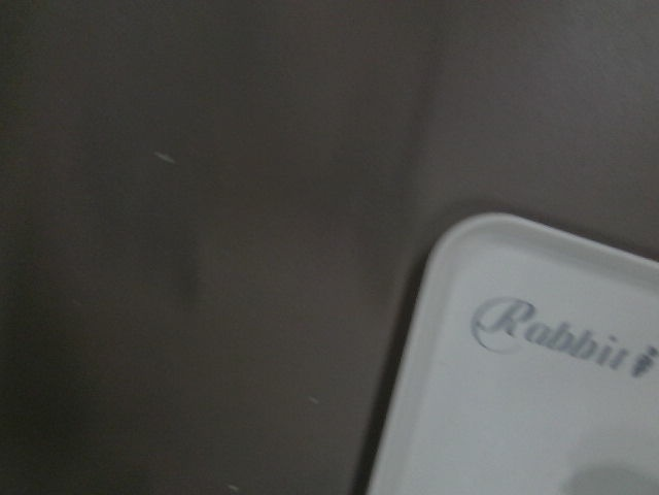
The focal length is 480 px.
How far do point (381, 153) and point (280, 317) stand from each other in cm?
9.6

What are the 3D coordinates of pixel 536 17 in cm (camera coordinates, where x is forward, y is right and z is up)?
(23.4, 10.1, 11.4)

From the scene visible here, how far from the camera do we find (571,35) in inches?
9.17

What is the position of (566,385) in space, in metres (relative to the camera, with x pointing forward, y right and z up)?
(0.233, 0.115, -0.066)

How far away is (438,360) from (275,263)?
3.71 inches

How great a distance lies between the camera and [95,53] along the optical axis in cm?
24.6

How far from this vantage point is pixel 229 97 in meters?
0.24

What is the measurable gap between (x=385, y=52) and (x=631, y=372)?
0.20 metres

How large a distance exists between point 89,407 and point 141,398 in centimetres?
2.9

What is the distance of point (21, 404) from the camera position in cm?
25.1

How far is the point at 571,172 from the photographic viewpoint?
23.4cm

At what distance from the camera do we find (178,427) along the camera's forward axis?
246 mm

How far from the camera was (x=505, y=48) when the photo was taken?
235 mm

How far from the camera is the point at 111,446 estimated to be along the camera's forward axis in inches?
9.78

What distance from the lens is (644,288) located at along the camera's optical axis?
0.757 ft

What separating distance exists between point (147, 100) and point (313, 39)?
3.54 inches

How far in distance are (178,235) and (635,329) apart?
23.0 cm

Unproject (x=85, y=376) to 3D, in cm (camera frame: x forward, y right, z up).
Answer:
(24.9, -12.7, -6.6)
